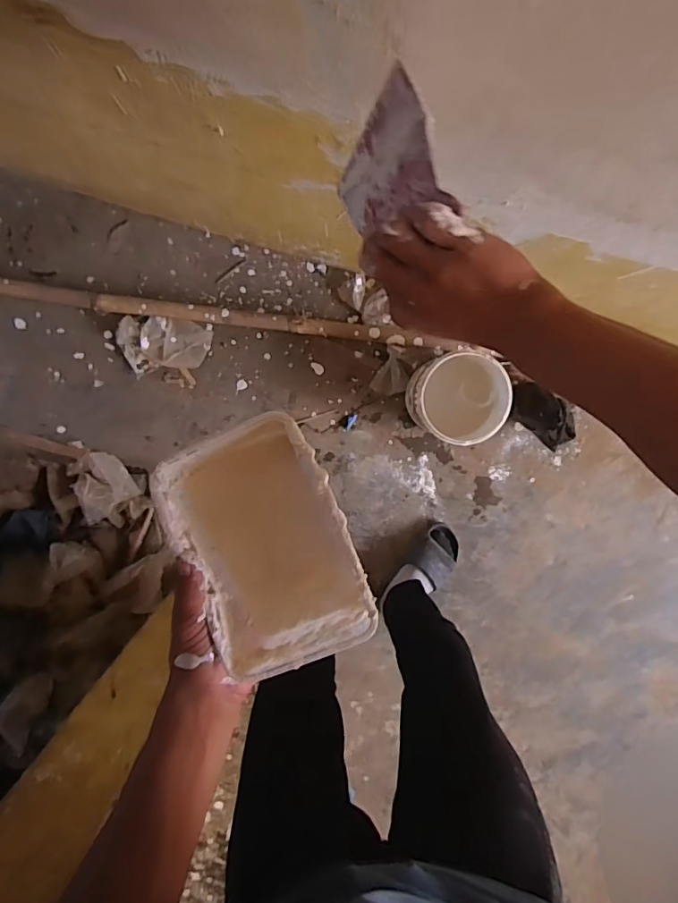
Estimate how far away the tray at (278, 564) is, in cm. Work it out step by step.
Edges: (217, 434), (319, 659)
Physical span ≈ 18.6 cm
Span in the image = √((319 − 217)² + (659 − 434)²) = 247 px
Focal length ≈ 500 px
Distance = focal length × physical span ÷ span in the image = 500 × 18.6 ÷ 247 = 37.7 cm
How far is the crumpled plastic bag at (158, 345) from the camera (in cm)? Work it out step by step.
Edges: (115, 341), (211, 343)
Physical span ≈ 21.9 cm
Span in the image = √((211 − 115)² + (343 − 341)²) = 96 px
Distance = focal length × physical span ÷ span in the image = 500 × 21.9 ÷ 96 = 114.1 cm
